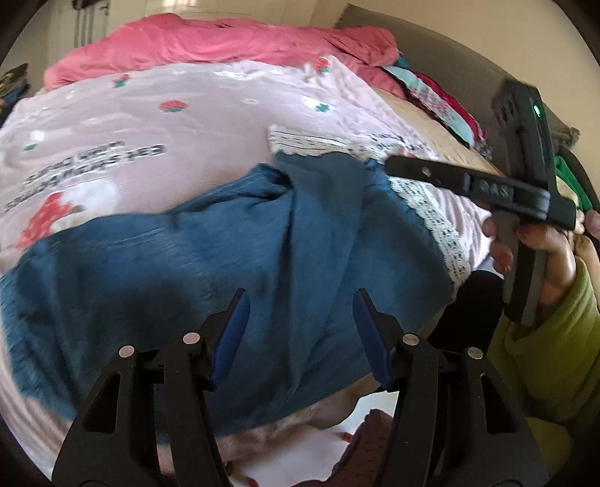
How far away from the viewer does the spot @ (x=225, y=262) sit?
About 16 centimetres.

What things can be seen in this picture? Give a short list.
Bed, blue denim item, white lace trim, pink bedding, black grippers, a hand, green sleeve

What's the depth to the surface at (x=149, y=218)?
About 16 centimetres.

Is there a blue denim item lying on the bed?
Yes, there is.

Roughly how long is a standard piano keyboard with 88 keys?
A standard 88-key piano keyboard is about 1.2 metres long.

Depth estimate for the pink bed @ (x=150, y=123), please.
About 26 centimetres.

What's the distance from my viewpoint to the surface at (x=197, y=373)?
About 6 centimetres.

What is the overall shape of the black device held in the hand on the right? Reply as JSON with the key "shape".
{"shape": "T-shaped or cross-like, with long straight bars"}

